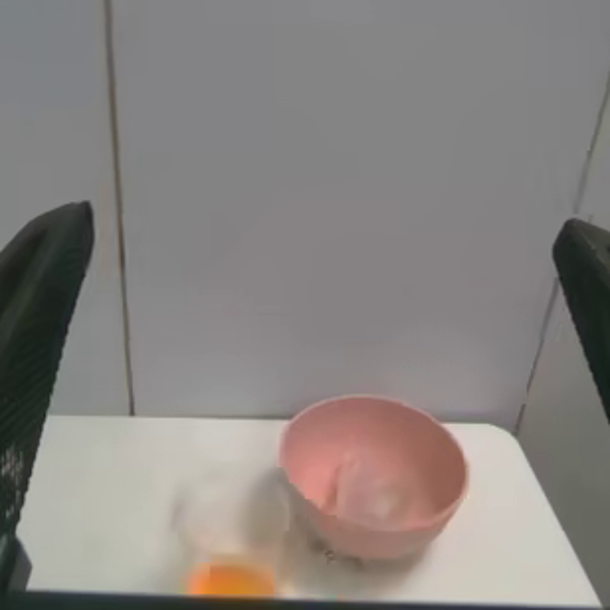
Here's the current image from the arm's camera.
<question>For this image, determine the depth of the bowl at (367, 442). Use millimetres. A rough figure will do.</question>
<answer>581mm.</answer>
<question>how wide is the bowl at (367, 442), more than 300mm? True or false?</question>
<answer>False.</answer>
